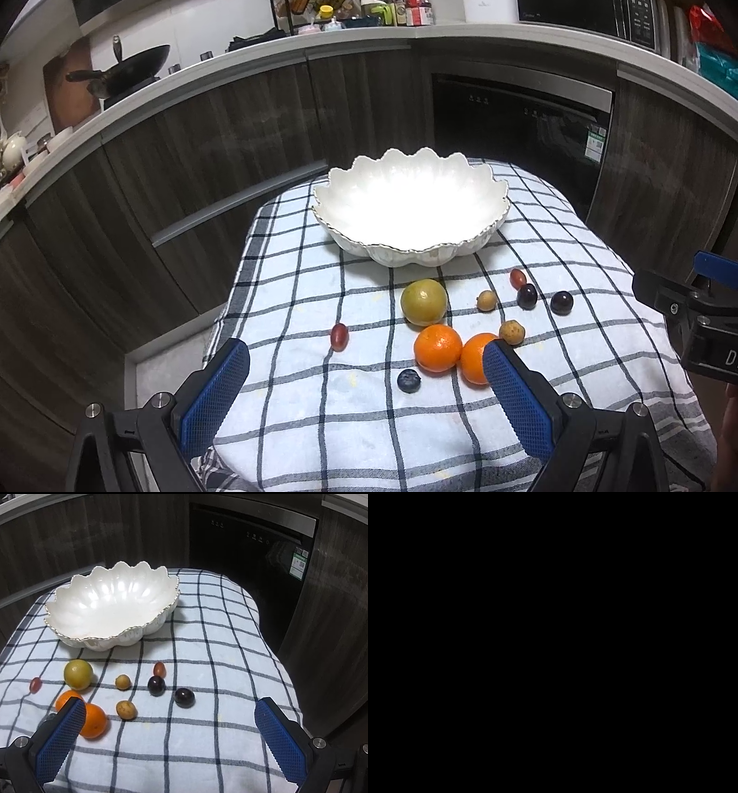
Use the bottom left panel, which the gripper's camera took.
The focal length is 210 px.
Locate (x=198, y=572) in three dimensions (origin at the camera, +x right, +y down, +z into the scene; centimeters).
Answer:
(4.5, -20.7, 57.7)

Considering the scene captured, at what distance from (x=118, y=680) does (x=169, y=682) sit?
0.078 metres

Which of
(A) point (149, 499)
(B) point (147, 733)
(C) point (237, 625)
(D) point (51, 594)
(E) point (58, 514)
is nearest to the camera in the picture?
(B) point (147, 733)

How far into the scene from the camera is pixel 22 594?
0.667 meters

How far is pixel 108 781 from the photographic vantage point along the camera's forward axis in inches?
7.63

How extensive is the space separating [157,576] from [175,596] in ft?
0.366

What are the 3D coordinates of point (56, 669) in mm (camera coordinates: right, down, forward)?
(-231, 50, 322)

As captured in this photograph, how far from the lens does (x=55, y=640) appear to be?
0.374m

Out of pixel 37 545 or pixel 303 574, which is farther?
pixel 37 545

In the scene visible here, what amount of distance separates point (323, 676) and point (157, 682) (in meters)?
0.505

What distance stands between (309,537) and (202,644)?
1.269 ft

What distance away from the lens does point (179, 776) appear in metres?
0.207

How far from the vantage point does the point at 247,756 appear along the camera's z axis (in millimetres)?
218

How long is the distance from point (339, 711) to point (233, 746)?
47.6cm

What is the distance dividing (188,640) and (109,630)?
0.159m

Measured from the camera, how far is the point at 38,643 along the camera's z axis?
36.4cm

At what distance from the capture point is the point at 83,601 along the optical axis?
450 mm

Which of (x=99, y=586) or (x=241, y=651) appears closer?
(x=241, y=651)

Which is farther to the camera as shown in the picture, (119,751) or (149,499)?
(149,499)

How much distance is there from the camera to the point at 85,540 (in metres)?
0.691

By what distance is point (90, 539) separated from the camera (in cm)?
69.8

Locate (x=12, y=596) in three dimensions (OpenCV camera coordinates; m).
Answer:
(-0.735, -0.201, 0.639)

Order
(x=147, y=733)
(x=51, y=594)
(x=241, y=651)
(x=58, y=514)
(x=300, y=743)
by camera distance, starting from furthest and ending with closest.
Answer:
(x=58, y=514), (x=51, y=594), (x=241, y=651), (x=147, y=733), (x=300, y=743)
